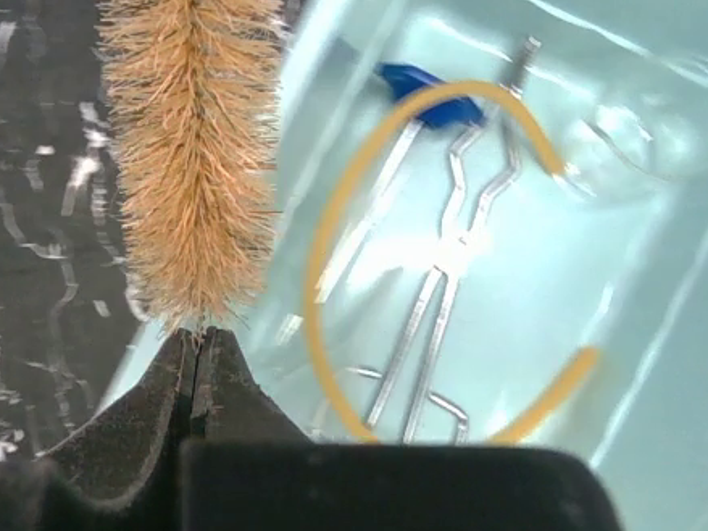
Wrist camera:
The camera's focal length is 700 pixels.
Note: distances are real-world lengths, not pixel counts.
As the crow flies, the spot at pixel x=324, y=100 to the spot at pixel x=333, y=370 is one hundred forty-one millimetres.
The spot at pixel x=508, y=86 sits three hundred eighty-eight millimetres from the camera.
The distance of the spot at pixel x=2, y=409 from the spot at pixel x=508, y=86 is about three hundred twenty-eight millimetres.
Checking the spot at pixel x=333, y=370 against the spot at pixel x=228, y=167, the one with less depth is the spot at pixel x=228, y=167.
The distance of the spot at pixel x=354, y=310 from the spot at pixel x=228, y=167 is about two hundred sixty-seven millimetres.
Relative to the camera, the spot at pixel x=324, y=100 sits at a depth of three hundred thirty-four millimetres.
In camera coordinates, the spot at pixel x=10, y=183 has a depth of three hundred seventy-one millimetres.
The spot at pixel x=2, y=409 sits three hundred sixty-six millimetres from the camera.
